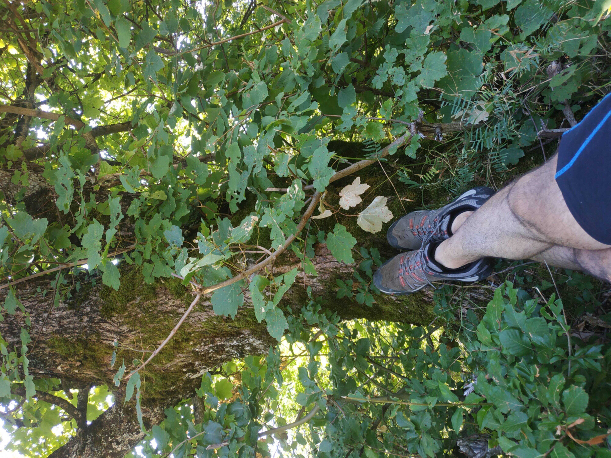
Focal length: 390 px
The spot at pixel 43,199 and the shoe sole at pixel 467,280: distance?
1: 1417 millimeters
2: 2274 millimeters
1
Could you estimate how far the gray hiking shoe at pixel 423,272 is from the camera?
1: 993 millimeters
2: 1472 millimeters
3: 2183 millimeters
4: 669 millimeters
1
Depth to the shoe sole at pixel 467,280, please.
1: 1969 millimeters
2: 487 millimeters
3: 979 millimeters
3
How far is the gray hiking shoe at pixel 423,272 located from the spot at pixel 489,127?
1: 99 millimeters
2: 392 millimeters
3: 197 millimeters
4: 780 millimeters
2
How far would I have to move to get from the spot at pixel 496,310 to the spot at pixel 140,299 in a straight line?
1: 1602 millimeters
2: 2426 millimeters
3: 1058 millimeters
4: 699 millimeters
3
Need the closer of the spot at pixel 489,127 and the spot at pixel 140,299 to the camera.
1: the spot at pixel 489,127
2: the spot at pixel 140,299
1
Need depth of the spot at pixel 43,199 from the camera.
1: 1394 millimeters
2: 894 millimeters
1
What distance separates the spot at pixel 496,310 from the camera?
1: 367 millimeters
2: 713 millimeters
2
